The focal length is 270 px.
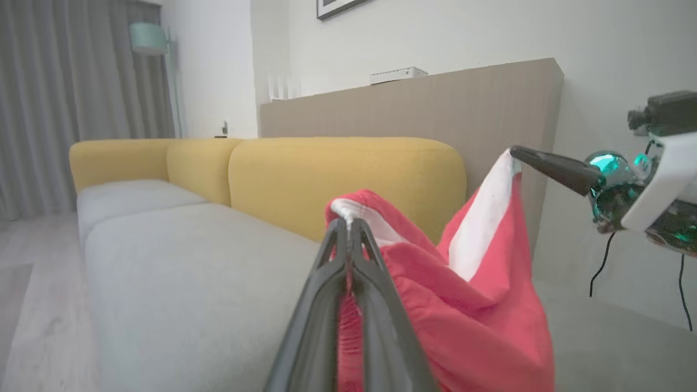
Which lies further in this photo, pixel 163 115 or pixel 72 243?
pixel 163 115

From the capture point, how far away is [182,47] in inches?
93.97

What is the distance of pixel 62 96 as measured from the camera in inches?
89.41

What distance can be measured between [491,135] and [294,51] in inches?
57.88

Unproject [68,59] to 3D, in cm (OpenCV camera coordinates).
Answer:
(-255.2, -135.6, 224.9)

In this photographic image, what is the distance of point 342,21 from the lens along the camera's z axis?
1.425 metres

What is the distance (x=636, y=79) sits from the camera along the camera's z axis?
0.727 m

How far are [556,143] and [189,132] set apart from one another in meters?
2.942

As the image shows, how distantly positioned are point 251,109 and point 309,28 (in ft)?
1.991

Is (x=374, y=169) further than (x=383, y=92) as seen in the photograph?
No

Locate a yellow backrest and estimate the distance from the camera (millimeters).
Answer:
(337, 175), 832 millimeters

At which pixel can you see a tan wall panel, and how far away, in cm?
(435, 103), 89.7 cm

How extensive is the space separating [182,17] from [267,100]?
1.504 m

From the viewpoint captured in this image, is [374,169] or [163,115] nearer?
[374,169]

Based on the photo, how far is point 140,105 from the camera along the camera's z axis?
107.00 inches

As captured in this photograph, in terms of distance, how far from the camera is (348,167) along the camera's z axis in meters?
0.803

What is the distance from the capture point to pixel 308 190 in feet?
3.086

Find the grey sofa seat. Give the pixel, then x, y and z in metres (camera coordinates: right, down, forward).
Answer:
[179, 273], at (-0.403, 0.155, 0.625)

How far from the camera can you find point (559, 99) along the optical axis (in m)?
0.832

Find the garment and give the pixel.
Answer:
[469, 305]

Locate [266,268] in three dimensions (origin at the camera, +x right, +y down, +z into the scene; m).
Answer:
(-0.205, 0.151, 0.665)
